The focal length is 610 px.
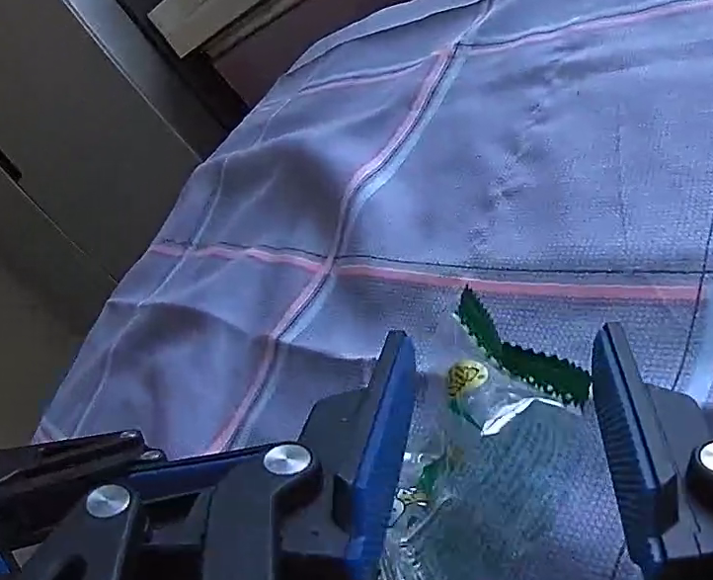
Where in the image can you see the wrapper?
[487,463]

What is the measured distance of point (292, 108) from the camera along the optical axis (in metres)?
0.417

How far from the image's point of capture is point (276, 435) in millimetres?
217

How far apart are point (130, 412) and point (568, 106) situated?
0.851 ft

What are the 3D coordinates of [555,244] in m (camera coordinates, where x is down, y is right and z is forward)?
(-0.014, 0.062, 0.182)

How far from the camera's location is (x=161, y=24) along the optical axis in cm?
77.9

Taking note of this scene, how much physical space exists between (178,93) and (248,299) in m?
0.633

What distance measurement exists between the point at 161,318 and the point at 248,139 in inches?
6.64

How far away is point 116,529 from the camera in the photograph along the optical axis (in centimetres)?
7.6

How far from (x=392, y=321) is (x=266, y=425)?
0.208 ft

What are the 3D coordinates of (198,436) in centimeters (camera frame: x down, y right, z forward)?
(6.1, -6.7, 24.4)

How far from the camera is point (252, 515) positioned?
78 millimetres

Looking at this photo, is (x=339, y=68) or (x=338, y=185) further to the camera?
(x=339, y=68)

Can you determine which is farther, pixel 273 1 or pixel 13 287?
pixel 13 287

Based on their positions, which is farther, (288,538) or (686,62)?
(686,62)

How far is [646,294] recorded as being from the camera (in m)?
0.148

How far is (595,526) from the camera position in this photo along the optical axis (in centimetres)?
12.1

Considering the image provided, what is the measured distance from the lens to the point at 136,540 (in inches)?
3.01
